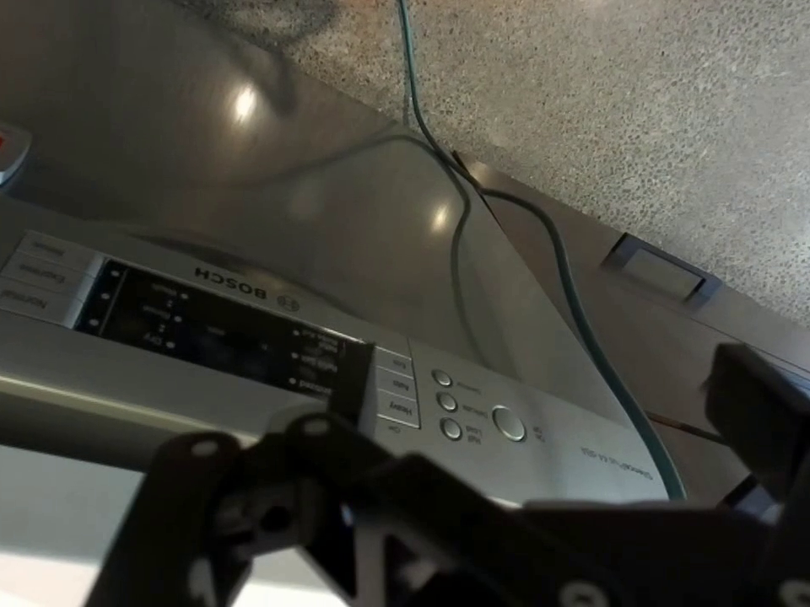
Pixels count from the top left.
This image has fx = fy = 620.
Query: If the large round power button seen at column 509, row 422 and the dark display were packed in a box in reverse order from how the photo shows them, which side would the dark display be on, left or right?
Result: Right
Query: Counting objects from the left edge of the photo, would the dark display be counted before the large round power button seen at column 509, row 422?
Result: Yes
